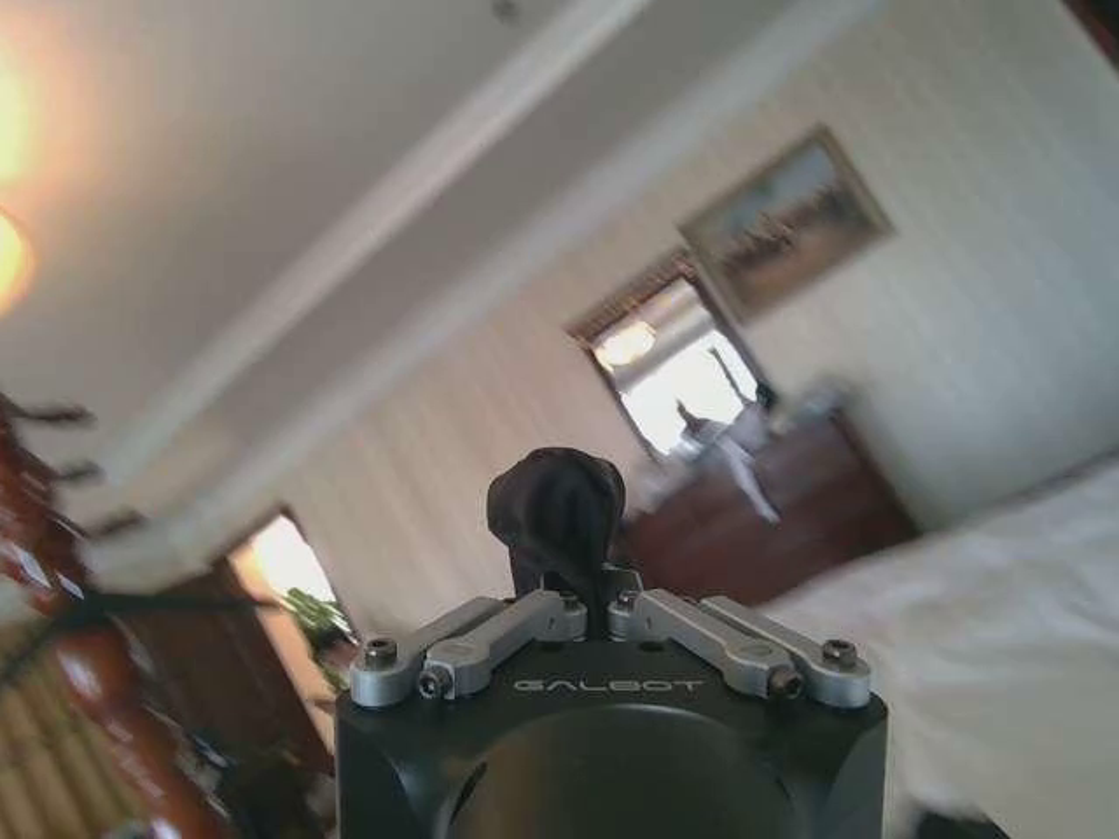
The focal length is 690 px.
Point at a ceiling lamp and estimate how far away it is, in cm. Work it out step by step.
Position in the image: (635, 339)
Opposite edges: (601, 362), (652, 328)
Size in pixels = sqrt((652 - 601)**2 + (362 - 328)**2) = 61 px
Real size ~ 31.7 cm
Depth = focal length * real size / size in pixels = 690 * 31.7 / 61 = 358.6 cm
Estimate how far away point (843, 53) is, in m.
3.11
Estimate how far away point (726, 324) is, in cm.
338.7
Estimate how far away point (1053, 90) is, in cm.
284.6
